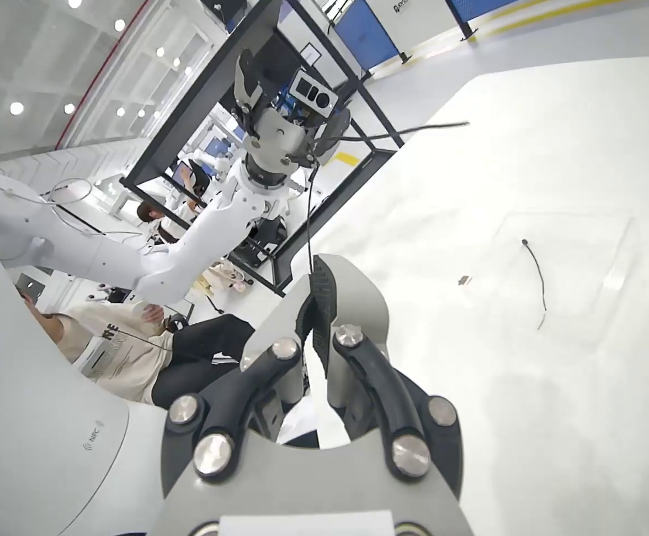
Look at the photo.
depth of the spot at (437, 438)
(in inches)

2.6in.

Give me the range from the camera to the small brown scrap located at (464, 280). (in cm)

29.7cm.

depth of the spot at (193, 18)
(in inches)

139.7in.

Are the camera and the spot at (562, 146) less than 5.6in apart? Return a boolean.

False

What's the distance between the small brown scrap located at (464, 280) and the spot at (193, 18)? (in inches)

206.3in.

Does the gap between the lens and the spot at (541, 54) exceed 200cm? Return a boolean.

False

